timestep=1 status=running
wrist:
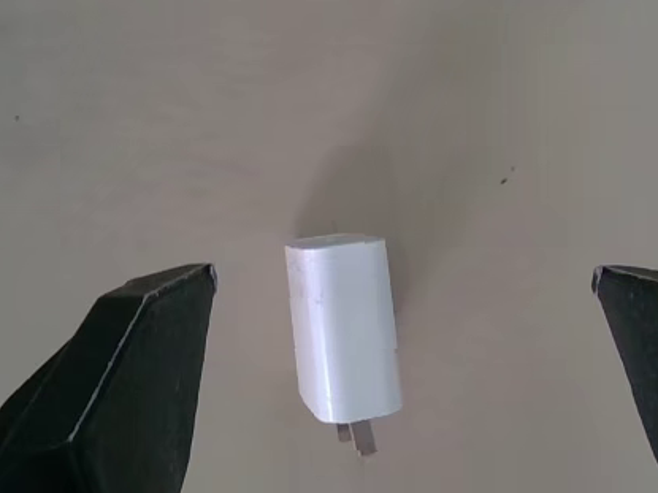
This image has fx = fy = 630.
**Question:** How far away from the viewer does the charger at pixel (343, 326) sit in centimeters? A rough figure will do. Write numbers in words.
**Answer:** sixteen centimetres

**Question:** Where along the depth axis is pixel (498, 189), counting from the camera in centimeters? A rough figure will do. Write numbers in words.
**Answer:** twenty-one centimetres

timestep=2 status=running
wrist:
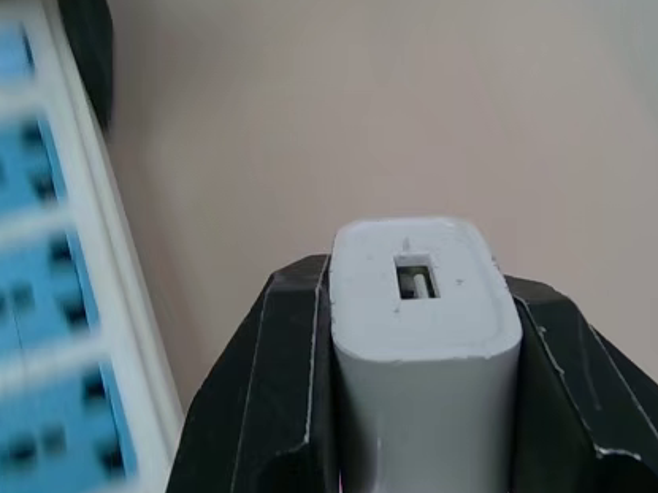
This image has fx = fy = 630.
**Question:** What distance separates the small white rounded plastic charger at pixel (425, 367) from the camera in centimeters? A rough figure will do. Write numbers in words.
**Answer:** seven centimetres

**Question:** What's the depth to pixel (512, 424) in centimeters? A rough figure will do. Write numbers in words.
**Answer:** eight centimetres

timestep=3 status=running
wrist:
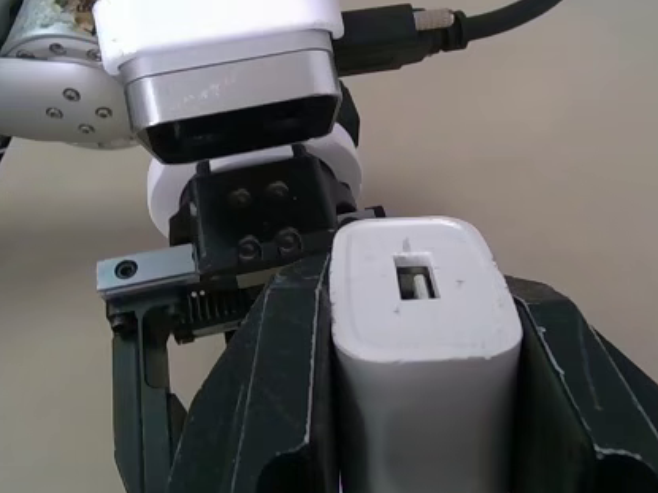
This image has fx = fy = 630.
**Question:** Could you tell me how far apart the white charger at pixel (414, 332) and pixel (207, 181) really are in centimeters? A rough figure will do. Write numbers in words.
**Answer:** eleven centimetres

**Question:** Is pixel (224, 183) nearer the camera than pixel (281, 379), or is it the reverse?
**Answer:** pixel (281, 379)

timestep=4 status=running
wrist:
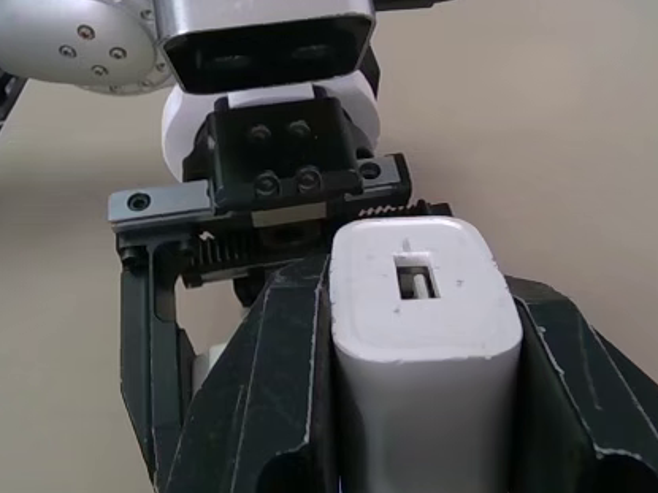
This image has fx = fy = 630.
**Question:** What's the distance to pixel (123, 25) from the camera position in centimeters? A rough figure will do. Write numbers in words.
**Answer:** twenty-one centimetres

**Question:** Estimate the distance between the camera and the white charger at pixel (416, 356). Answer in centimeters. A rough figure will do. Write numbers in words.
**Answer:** seven centimetres

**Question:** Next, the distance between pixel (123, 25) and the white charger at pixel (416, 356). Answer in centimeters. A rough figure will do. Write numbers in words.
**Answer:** nineteen centimetres

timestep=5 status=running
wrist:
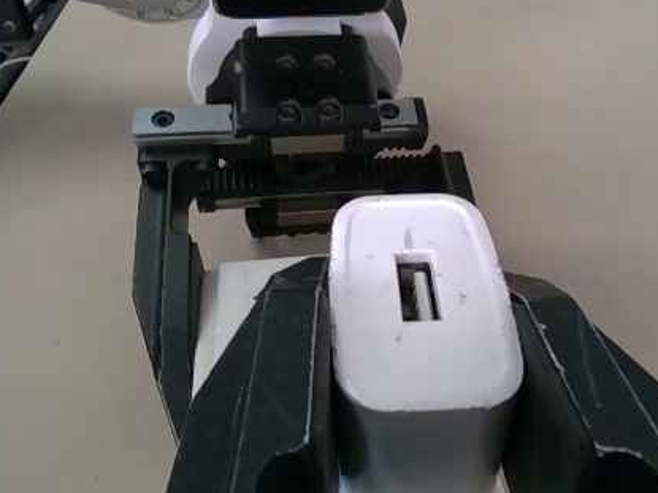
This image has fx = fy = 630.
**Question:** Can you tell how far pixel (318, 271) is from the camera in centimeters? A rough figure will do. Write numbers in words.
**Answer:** nine centimetres

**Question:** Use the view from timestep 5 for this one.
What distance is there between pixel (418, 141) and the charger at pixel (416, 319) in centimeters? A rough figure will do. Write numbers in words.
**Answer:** ten centimetres

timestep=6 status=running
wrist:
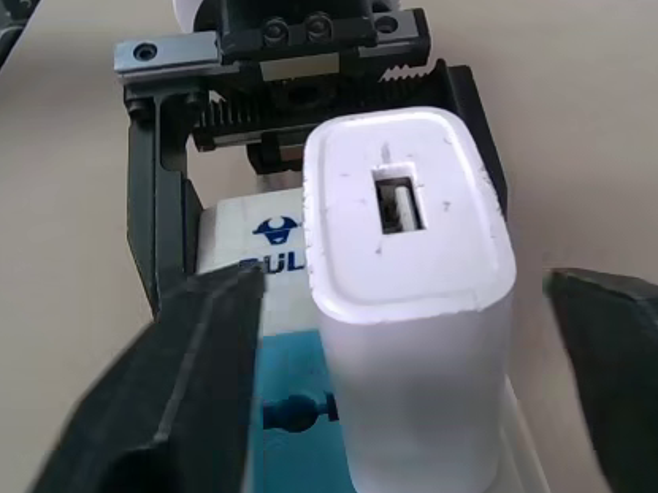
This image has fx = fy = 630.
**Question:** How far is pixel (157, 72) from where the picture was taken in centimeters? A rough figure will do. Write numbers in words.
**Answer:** fifteen centimetres

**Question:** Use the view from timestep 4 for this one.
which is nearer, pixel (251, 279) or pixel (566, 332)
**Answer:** pixel (566, 332)

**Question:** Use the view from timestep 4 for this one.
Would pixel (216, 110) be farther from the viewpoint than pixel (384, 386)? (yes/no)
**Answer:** yes

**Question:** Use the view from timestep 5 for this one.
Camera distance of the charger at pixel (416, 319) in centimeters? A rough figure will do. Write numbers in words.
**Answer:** eight centimetres

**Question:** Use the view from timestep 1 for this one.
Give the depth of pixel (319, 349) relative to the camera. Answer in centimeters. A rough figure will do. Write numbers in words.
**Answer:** sixteen centimetres

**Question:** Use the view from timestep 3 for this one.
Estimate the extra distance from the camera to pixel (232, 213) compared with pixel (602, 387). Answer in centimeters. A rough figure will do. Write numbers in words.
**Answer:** ten centimetres

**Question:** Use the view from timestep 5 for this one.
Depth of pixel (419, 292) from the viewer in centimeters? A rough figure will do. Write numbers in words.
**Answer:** eight centimetres

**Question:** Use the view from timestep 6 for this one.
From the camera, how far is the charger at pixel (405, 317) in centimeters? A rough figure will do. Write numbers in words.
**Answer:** eight centimetres

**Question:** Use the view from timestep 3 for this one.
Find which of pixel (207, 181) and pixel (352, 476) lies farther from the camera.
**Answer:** pixel (207, 181)

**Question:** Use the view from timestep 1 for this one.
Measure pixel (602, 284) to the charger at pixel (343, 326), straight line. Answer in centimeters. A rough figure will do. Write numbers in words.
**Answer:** seven centimetres

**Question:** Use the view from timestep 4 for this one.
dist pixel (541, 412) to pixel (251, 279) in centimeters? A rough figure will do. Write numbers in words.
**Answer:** twelve centimetres

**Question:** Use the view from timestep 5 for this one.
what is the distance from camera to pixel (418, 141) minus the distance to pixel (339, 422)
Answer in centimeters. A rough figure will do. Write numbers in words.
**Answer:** ten centimetres

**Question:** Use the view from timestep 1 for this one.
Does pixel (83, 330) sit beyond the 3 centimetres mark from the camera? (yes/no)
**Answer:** yes

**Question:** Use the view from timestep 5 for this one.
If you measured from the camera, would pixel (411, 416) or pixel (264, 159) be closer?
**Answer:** pixel (411, 416)

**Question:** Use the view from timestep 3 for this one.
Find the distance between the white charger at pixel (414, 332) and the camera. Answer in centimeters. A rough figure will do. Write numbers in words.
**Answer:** seven centimetres

